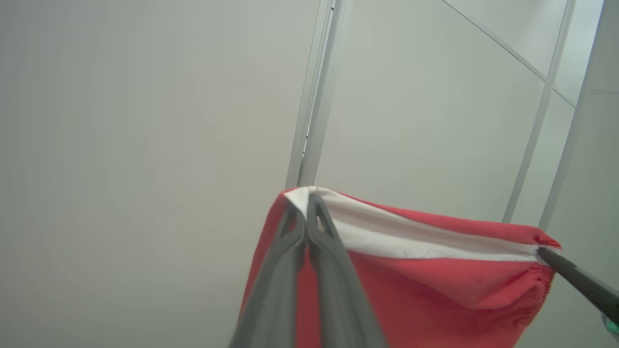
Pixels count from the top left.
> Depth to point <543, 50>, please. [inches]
32.6 in.
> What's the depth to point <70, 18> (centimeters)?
31.2 cm.
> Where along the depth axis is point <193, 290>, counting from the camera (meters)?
0.473 m.
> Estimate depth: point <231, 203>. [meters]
0.473 m.
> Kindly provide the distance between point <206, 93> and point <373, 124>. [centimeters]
37.7 cm.
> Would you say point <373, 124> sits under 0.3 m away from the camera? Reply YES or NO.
NO.
